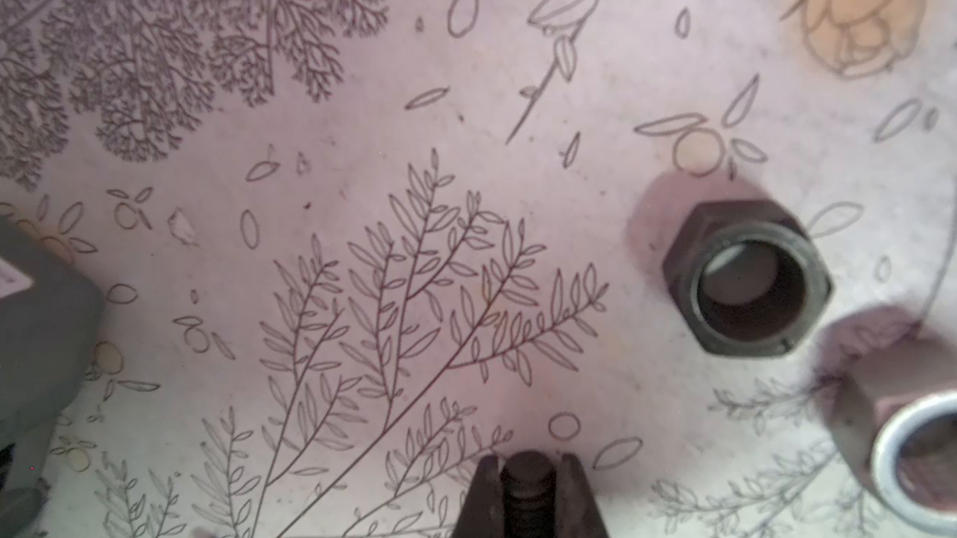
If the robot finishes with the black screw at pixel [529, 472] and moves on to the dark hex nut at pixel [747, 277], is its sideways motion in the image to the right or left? right
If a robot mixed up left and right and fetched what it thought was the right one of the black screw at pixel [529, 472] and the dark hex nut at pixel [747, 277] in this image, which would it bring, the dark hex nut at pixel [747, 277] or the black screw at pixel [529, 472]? the black screw
